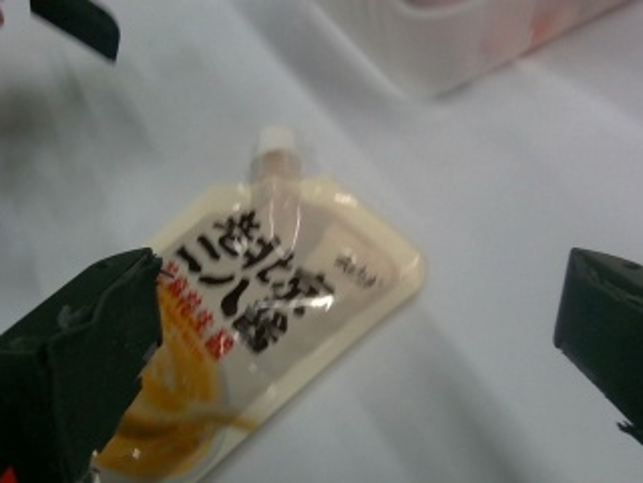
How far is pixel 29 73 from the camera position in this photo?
26.9cm

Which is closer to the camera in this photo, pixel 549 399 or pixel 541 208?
pixel 549 399

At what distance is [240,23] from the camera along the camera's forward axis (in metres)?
0.26

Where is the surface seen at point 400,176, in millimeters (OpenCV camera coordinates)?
(34, -28, 189)

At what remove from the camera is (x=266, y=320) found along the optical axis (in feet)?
0.48

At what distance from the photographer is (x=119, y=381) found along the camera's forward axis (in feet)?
0.23

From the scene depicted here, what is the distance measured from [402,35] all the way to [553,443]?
0.17 m

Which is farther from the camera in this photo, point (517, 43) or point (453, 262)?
point (517, 43)

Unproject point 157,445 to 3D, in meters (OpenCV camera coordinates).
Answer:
(-0.050, 0.063, 0.134)

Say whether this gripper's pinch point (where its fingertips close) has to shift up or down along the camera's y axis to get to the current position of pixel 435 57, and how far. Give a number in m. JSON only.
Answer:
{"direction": "up", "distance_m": 0.085}

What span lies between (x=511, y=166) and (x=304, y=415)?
0.423ft

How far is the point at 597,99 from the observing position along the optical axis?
0.632ft

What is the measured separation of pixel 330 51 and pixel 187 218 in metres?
0.12

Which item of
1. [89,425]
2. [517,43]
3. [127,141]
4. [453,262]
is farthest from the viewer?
[127,141]

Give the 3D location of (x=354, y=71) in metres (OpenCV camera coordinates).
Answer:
(0.017, -0.088, 0.225)

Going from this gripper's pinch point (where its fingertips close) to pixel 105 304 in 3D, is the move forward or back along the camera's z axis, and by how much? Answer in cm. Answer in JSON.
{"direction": "back", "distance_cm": 4.4}

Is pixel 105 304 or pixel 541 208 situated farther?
pixel 541 208

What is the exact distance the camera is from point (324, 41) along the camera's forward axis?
0.789 ft

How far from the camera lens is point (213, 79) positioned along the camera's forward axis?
0.785 feet

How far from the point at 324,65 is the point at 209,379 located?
0.17m

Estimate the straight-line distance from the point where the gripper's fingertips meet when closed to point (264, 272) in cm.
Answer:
5.6

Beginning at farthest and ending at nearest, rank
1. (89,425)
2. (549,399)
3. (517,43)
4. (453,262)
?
(517,43) > (453,262) > (549,399) > (89,425)

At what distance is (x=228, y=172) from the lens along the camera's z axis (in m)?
0.20

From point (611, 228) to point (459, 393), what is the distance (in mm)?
86

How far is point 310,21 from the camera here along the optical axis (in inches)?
9.91

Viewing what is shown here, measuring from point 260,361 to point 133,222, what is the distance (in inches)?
3.89

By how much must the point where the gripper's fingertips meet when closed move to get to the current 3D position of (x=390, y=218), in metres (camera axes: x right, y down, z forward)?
(0.020, -0.016, 0.067)
